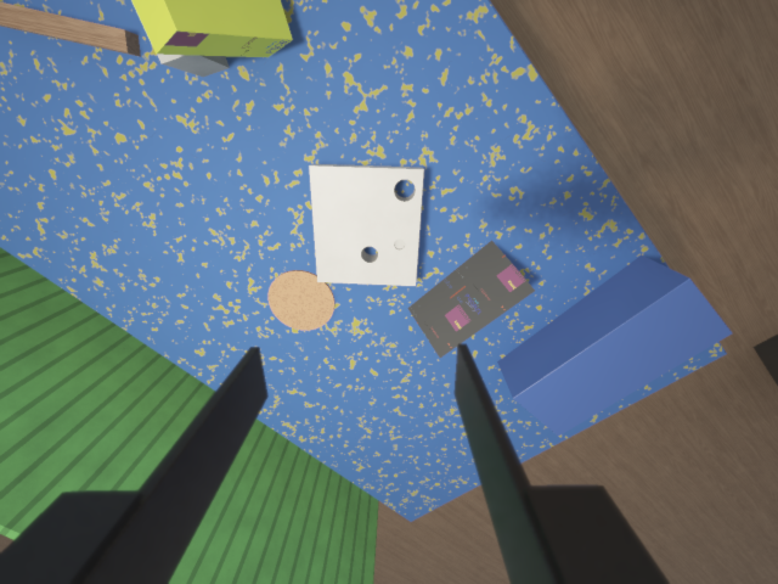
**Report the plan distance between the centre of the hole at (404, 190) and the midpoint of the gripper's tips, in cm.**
2

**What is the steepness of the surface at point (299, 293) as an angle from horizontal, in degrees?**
0

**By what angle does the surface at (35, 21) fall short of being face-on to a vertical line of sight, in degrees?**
0

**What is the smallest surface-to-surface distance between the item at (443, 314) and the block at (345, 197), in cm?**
3

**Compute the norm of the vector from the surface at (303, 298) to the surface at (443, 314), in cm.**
20

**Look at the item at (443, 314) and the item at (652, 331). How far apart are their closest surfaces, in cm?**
9

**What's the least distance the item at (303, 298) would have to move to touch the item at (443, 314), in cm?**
11

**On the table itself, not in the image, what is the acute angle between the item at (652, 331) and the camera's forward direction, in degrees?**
38

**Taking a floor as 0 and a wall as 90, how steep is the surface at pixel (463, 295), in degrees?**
41

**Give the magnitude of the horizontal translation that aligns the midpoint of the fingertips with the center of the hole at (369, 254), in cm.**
7

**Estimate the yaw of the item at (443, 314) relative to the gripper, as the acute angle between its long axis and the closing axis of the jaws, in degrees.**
43

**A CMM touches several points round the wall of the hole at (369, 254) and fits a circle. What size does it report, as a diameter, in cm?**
2

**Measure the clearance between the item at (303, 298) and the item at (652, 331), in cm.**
26

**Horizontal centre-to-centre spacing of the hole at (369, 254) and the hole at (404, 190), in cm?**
9

